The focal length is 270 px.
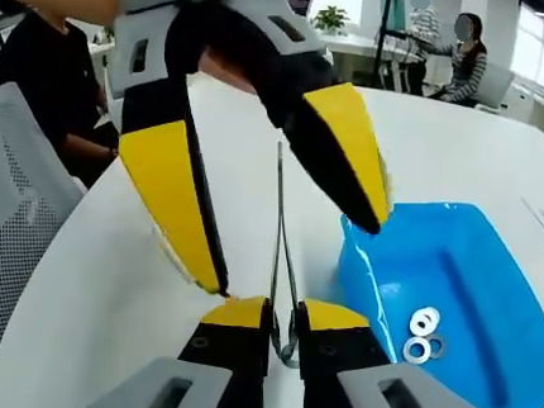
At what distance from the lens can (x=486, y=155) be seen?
0.365 metres

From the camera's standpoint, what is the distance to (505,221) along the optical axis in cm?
23.2

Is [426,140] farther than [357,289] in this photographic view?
Yes

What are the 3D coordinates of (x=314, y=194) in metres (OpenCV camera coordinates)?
(0.042, -0.009, 0.265)

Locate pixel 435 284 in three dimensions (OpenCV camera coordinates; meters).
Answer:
(0.128, 0.067, 0.177)

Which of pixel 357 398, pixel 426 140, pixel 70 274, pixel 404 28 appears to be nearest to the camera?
pixel 357 398

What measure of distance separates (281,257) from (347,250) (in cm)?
5.8

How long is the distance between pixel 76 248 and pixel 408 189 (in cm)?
34.6

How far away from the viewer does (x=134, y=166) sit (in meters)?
0.063

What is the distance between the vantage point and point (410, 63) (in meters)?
1.815

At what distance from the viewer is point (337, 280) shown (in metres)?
0.188

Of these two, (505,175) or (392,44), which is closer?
(505,175)

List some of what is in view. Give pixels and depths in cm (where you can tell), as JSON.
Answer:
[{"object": "washers", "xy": [424, 335], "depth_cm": 14.1}, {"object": "tweezers", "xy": [282, 213]}, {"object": "blue container", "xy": [488, 302], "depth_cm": 14.0}]

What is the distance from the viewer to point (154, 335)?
0.147 meters

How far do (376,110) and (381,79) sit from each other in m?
1.908

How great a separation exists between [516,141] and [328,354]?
73.6 centimetres

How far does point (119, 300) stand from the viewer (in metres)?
0.162

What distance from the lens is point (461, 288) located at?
169 mm
